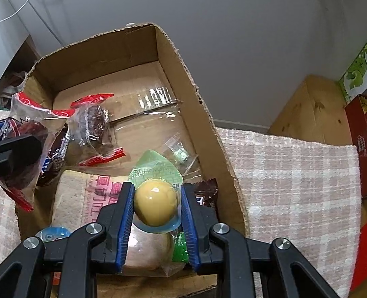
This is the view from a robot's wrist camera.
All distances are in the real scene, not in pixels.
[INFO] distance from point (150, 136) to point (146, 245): 11 cm.
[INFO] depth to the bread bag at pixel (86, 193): 16 cm.
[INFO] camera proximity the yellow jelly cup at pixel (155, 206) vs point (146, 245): The yellow jelly cup at pixel (155, 206).
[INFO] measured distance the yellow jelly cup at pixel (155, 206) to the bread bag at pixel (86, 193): 9 cm.
